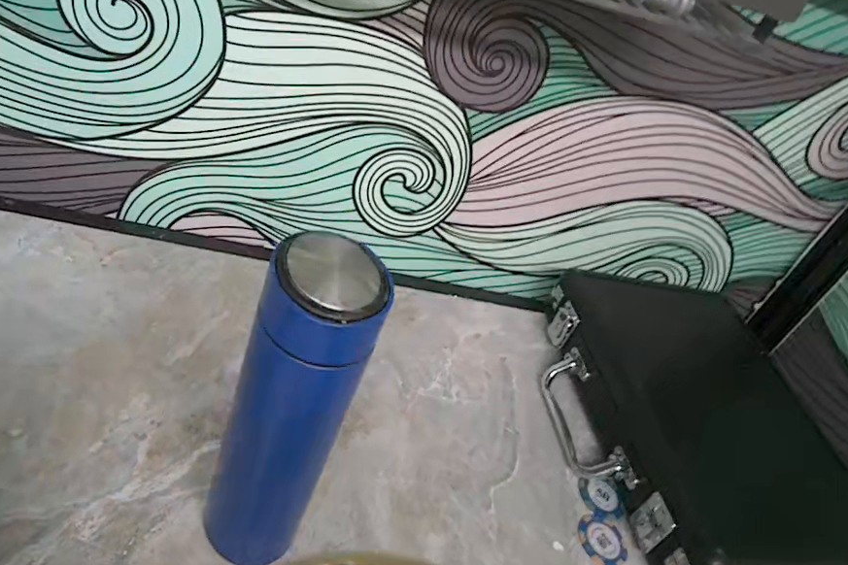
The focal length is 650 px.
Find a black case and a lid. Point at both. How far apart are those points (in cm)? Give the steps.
Black case: pixel (753, 524), depth: about 49.6 cm
Lid: pixel (332, 274), depth: about 32.0 cm
Offset across the image: about 36.7 cm
Depth offset = 49.6 - 32.0 = 17.6 cm
Straight-line distance = sqrt(offset across the image^2 + depth offset^2) = sqrt(36.7^2 + 17.6^2) = 40.7 cm
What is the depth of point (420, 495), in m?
0.509
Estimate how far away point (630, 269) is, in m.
0.761
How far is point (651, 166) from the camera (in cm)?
67.9
